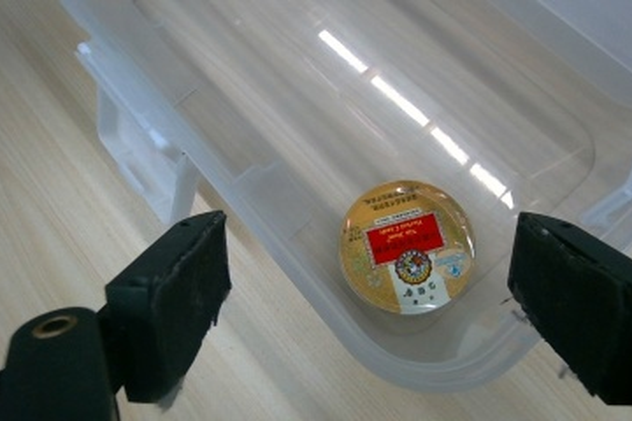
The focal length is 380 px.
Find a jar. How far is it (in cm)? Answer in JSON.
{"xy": [404, 246], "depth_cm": 19.3}
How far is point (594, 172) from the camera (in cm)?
22.3
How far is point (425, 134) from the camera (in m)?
0.236
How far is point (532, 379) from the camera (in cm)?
20.0
